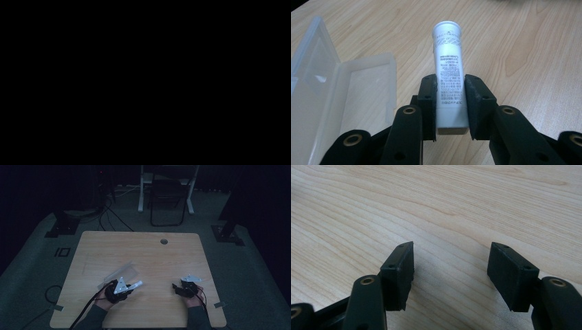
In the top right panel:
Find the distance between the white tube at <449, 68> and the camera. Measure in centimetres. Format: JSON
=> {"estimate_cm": 10.5}
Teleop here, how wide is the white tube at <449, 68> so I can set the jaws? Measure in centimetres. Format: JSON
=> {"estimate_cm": 1.9}
